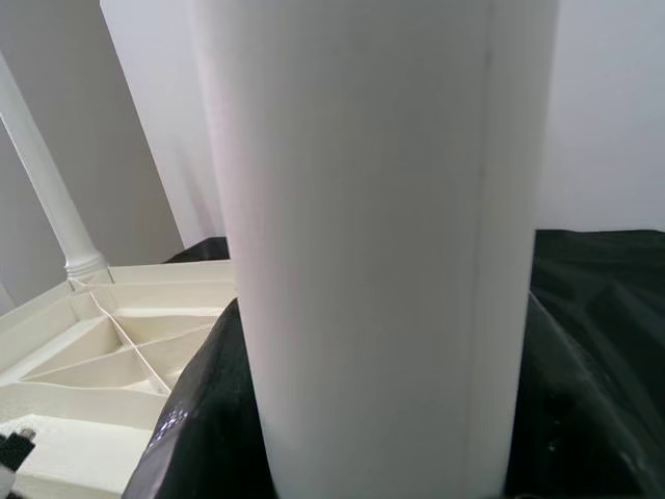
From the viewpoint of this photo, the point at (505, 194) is 5.2 centimetres away.
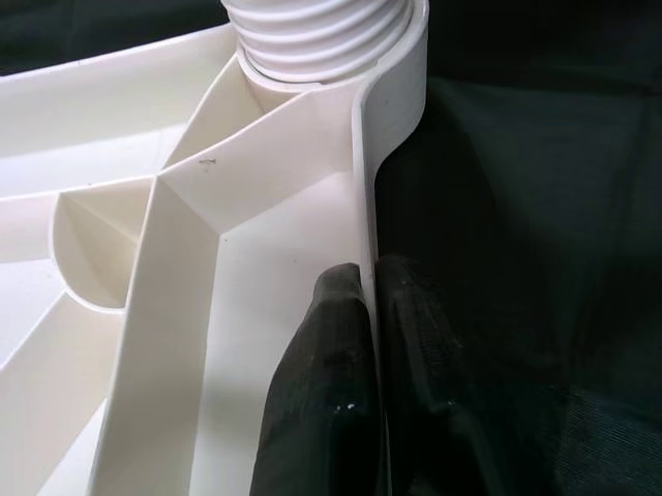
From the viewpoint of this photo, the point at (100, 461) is 9.7 centimetres away.
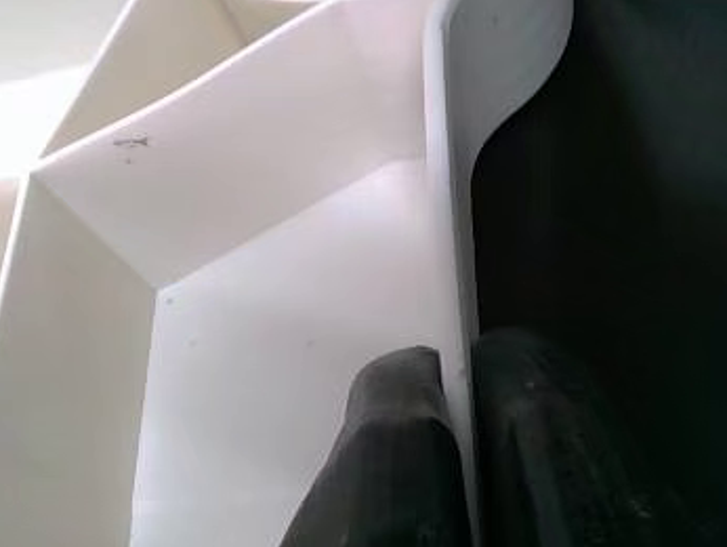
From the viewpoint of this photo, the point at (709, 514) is 10.8 centimetres away.
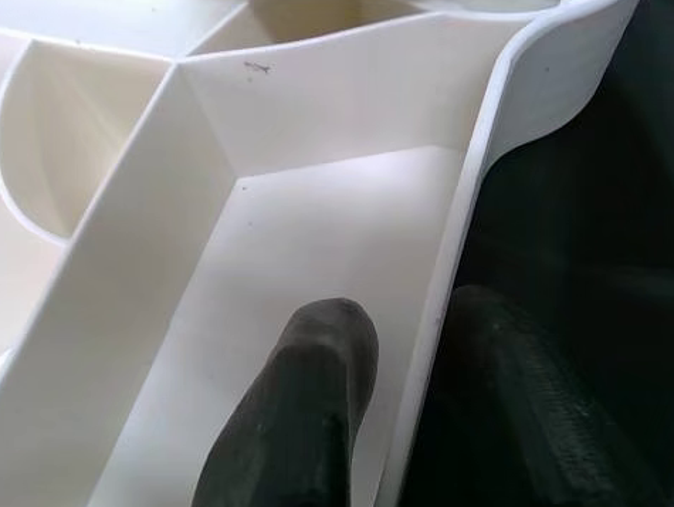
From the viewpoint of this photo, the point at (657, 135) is 12.9 centimetres away.
